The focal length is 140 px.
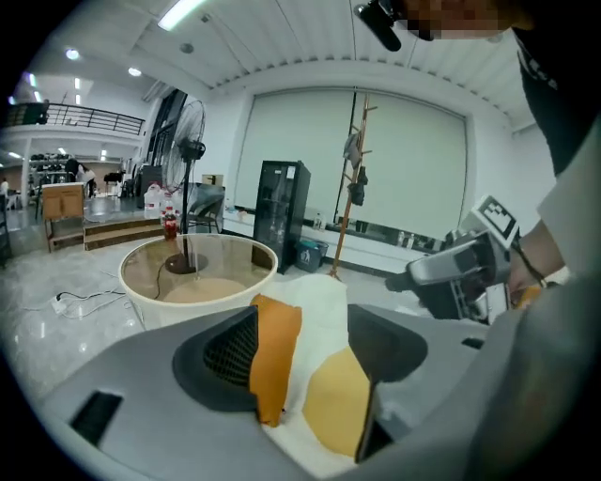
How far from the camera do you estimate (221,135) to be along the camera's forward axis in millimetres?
1932

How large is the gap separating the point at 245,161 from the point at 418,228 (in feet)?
9.031

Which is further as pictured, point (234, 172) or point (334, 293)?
point (234, 172)

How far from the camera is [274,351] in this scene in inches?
11.62

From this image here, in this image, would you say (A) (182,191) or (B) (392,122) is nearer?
(B) (392,122)

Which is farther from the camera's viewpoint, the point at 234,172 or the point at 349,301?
the point at 234,172

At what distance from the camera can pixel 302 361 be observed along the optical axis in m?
0.392

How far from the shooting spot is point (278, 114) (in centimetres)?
181.0

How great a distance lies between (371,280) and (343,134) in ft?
6.161

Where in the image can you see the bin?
(198, 273)

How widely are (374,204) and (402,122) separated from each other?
4.035ft

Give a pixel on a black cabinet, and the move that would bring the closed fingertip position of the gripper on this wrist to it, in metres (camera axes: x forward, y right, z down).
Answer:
(283, 211), offset (1.111, -0.182, -0.275)

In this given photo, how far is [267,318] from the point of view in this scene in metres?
0.358

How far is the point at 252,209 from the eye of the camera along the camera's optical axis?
2194 mm

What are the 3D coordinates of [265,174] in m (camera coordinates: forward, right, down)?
(1.209, -0.344, -0.574)

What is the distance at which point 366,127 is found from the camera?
1.505m

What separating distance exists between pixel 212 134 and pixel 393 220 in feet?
10.697

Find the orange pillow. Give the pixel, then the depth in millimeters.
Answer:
(274, 352), 293 millimeters

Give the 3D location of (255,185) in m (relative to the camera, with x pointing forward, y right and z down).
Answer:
(2.108, -0.745, -0.816)

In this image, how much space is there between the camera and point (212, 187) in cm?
179.6
